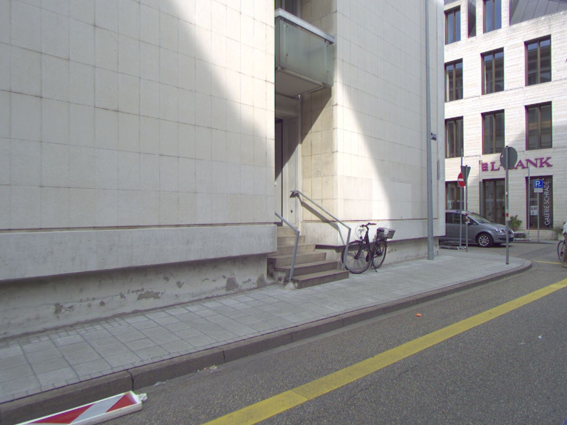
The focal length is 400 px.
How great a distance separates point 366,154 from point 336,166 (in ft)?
3.96

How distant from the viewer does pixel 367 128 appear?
962 cm

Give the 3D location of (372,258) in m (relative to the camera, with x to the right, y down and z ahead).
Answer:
(2.20, 1.10, 9.91)

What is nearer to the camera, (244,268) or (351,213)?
(244,268)

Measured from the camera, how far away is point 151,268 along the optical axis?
569cm

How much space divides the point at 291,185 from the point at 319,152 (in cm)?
108

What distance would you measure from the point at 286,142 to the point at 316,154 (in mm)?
964

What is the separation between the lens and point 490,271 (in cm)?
970

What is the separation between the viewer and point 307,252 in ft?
27.1

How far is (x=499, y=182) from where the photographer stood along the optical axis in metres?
28.0

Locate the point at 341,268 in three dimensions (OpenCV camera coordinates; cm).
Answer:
(122, 113, 842)

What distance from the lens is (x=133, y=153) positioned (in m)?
5.39

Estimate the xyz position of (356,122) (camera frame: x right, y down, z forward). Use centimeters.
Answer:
(171, -202, 931)

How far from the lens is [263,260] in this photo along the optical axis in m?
7.32

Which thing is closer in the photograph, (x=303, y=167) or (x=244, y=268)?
(x=244, y=268)

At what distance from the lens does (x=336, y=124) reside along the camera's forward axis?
8820mm

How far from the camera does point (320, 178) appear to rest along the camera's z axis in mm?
9155

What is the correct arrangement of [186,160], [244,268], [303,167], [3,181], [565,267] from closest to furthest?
1. [3,181]
2. [186,160]
3. [244,268]
4. [303,167]
5. [565,267]

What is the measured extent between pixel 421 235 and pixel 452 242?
231 inches

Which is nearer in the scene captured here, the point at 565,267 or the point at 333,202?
the point at 333,202

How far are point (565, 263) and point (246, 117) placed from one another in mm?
10274

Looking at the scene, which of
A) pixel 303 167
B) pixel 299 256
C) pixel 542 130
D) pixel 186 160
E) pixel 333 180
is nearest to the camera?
pixel 186 160

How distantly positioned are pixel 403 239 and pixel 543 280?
3366 millimetres
